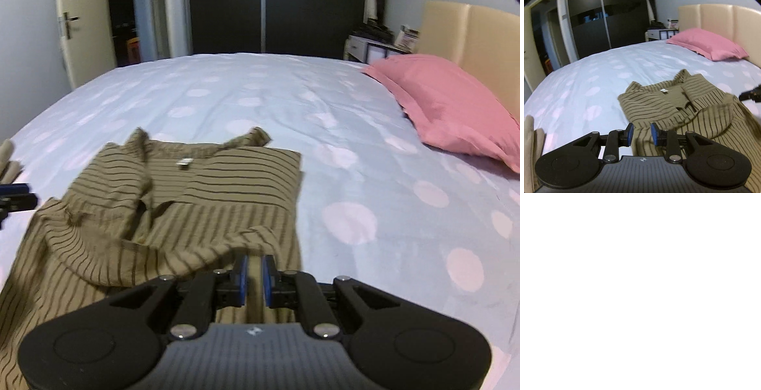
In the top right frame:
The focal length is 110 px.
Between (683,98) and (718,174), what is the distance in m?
0.29

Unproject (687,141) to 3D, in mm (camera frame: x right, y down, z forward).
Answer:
(38, 36, 85)

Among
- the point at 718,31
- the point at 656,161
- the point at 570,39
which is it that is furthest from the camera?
the point at 570,39

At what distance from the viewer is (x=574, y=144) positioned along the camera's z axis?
0.07 m

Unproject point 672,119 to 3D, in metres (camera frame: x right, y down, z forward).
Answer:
(0.064, 0.045, 0.240)

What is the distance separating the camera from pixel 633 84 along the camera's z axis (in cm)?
34.4

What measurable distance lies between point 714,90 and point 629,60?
547 mm

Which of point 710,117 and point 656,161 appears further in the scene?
point 710,117

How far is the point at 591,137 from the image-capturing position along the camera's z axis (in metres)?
0.09

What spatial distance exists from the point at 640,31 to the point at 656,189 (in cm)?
206.2

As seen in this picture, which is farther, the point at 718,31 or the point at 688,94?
the point at 718,31

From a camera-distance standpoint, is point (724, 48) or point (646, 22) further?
point (646, 22)

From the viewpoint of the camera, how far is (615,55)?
0.84m

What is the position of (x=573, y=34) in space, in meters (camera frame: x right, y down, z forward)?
(-1.212, -1.112, 1.378)

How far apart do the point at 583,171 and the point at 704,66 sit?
641mm

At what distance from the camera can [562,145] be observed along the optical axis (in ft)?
0.74

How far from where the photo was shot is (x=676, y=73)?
468 millimetres

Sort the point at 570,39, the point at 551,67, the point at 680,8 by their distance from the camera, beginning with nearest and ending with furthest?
1. the point at 680,8
2. the point at 570,39
3. the point at 551,67

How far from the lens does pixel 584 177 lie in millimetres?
40

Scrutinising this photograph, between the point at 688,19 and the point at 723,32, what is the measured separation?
0.51 meters

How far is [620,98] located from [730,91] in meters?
0.41

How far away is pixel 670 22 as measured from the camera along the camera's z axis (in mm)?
1315

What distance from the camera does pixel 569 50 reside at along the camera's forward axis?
1495mm
